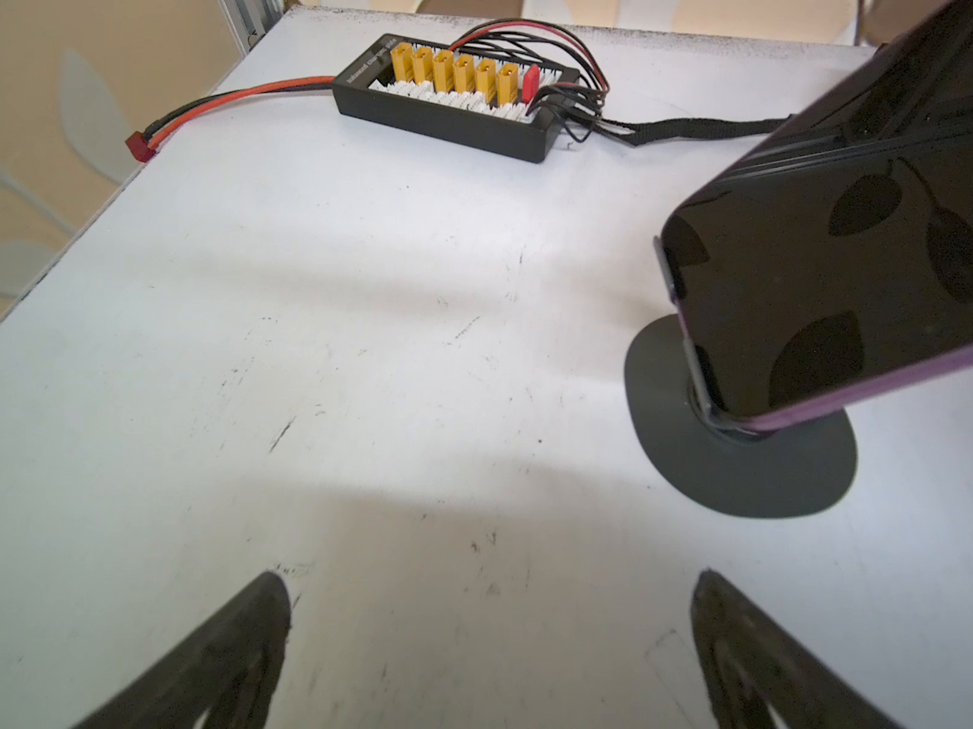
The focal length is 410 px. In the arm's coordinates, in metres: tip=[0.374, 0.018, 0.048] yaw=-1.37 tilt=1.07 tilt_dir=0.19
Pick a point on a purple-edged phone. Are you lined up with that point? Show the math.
Purple-edged phone: at (868, 262)
Spot straight below the gripper: (487, 614)
Gap right in the image ~ 0.080 m
Gap up in the image ~ 0.052 m
Image right, in the arm's axes = (cos(yaw), sin(yaw)) = (cos(-1.37), sin(-1.37)) = (0.199, -0.980)
Image up, in the arm's axes = (-sin(yaw), cos(yaw)) = (0.980, 0.199)
Move = gap right * image right + gap up * image up = 0.080 * (0.199, -0.980) + 0.052 * (0.980, 0.199) = (0.067, -0.068) m
Goal = tip + move = (0.374, 0.018) + (0.067, -0.068) = (0.441, -0.050) m
Distance to move = sqrt(0.067**2 + (-0.068)**2) = 0.095 m
Lined up (within 0.02 m)? 0.095 >= 0.02, so no
